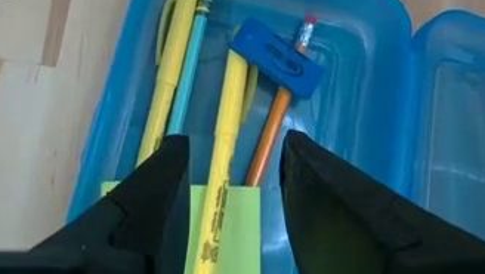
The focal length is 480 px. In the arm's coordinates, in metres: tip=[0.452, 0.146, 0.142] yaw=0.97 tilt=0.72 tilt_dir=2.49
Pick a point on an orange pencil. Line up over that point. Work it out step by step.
Orange pencil: pixel (271, 134)
Spot straight below the gripper: (200, 206)
Offset right in the image ≈ 0.039 m
Offset up in the image ≈ 0.039 m
Image right, in the arm's axes = (cos(yaw), sin(yaw)) = (cos(0.97), sin(0.97)) = (0.565, 0.825)
Image up, in the arm's axes = (-sin(yaw), cos(yaw)) = (-0.825, 0.565)
Move = offset right × image right + offset up × image up = 0.039 × (0.565, 0.825) + 0.039 × (-0.825, 0.565) = (-0.010, 0.054) m
Goal = tip + move = (0.452, 0.146) + (-0.010, 0.054) = (0.442, 0.200) m
Distance to move = √((-0.010)² + 0.054²) = 0.055 m
Lined up already (within 0.02 m)? 0.055 ≥ 0.02, so no
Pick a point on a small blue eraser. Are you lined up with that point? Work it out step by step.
Small blue eraser: pixel (275, 55)
Spot straight below the gripper: (200, 206)
Offset right in the image ≈ 0.040 m
Offset up in the image ≈ 0.077 m
Image right, in the arm's axes = (cos(yaw), sin(yaw)) = (cos(0.97), sin(0.97)) = (0.565, 0.825)
Image up, in the arm's axes = (-sin(yaw), cos(yaw)) = (-0.825, 0.565)
Move = offset right × image right + offset up × image up = 0.040 × (0.565, 0.825) + 0.077 × (-0.825, 0.565) = (-0.041, 0.077) m
Goal = tip + move = (0.452, 0.146) + (-0.041, 0.077) = (0.411, 0.223) m
Distance to move = √((-0.041)² + 0.077²) = 0.087 m
Lined up (within 0.02 m)? 0.087 ≥ 0.02, so no
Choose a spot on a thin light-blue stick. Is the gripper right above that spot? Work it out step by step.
Thin light-blue stick: pixel (188, 67)
Spot straight below the gripper: (200, 206)
Offset right in the image ≈ -0.006 m
Offset up in the image ≈ 0.072 m
Image right, in the arm's axes = (cos(yaw), sin(yaw)) = (cos(0.97), sin(0.97)) = (0.565, 0.825)
Image up, in the arm's axes = (-sin(yaw), cos(yaw)) = (-0.825, 0.565)
Move = offset right × image right + offset up × image up = -0.006 × (0.565, 0.825) + 0.072 × (-0.825, 0.565) = (-0.063, 0.036) m
Goal = tip + move = (0.452, 0.146) + (-0.063, 0.036) = (0.389, 0.182) m
Distance to move = √((-0.063)² + 0.036²) = 0.073 m
Lined up (within 0.02 m)? 0.073 ≥ 0.02, so no
